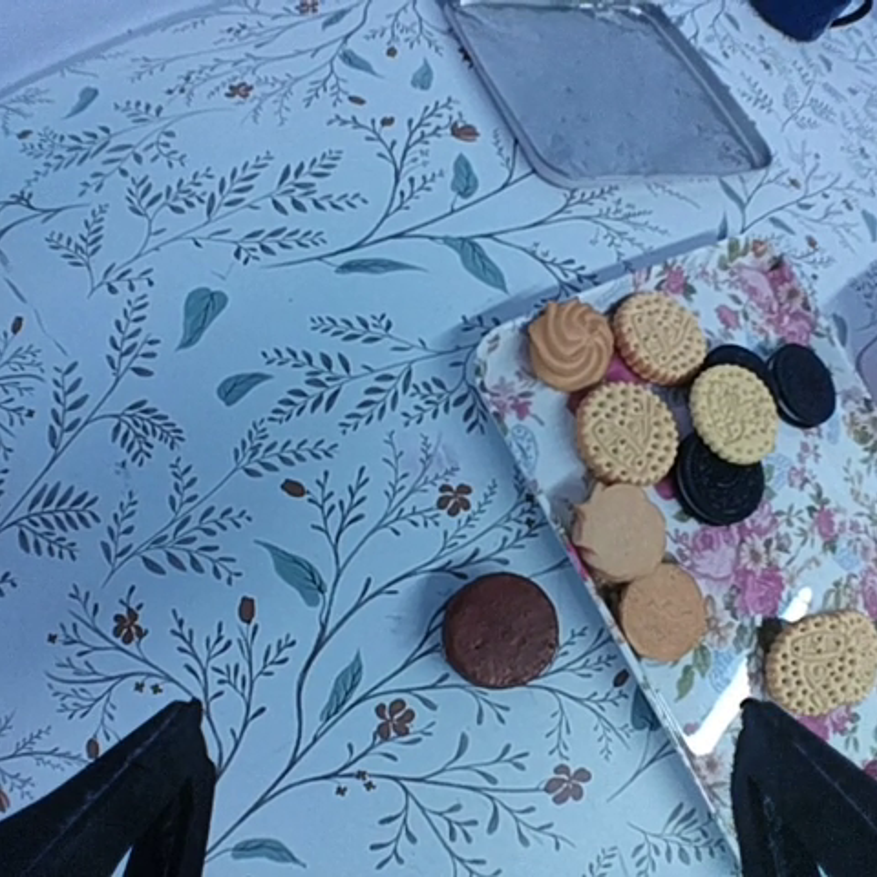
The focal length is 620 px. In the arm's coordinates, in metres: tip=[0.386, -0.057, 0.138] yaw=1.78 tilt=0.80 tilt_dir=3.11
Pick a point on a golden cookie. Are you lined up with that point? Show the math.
Golden cookie: at (627, 433)
Where the gripper would land, going straight down: (386, 683)
Gap right in the image ~ 0.098 m
Gap up in the image ~ 0.101 m
Image right, in the arm's axes = (cos(yaw), sin(yaw)) = (cos(1.78), sin(1.78)) = (-0.208, 0.978)
Image up, in the arm's axes = (-sin(yaw), cos(yaw)) = (-0.978, -0.208)
Move = gap right * image right + gap up * image up = 0.098 * (-0.208, 0.978) + 0.101 * (-0.978, -0.208) = (-0.119, 0.075) m
Goal = tip + move = (0.386, -0.057) + (-0.119, 0.075) = (0.267, 0.018) m
Length of the move = sqrt((-0.119)**2 + 0.075**2) = 0.141 m
Lined up (within 0.02 m)? 0.141 >= 0.02, so no
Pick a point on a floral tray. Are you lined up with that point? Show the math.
Floral tray: at (843, 534)
Where the gripper would land, going straight down: (386, 683)
Gap right in the image ~ 0.235 m
Gap up in the image ~ 0.059 m
Image right, in the arm's axes = (cos(yaw), sin(yaw)) = (cos(1.78), sin(1.78)) = (-0.208, 0.978)
Image up, in the arm's axes = (-sin(yaw), cos(yaw)) = (-0.978, -0.208)
Move = gap right * image right + gap up * image up = 0.235 * (-0.208, 0.978) + 0.059 * (-0.978, -0.208) = (-0.107, 0.218) m
Goal = tip + move = (0.386, -0.057) + (-0.107, 0.218) = (0.279, 0.161) m
Length of the move = sqrt((-0.107)**2 + 0.218**2) = 0.243 m
Lined up (within 0.02 m)? 0.243 >= 0.02, so no
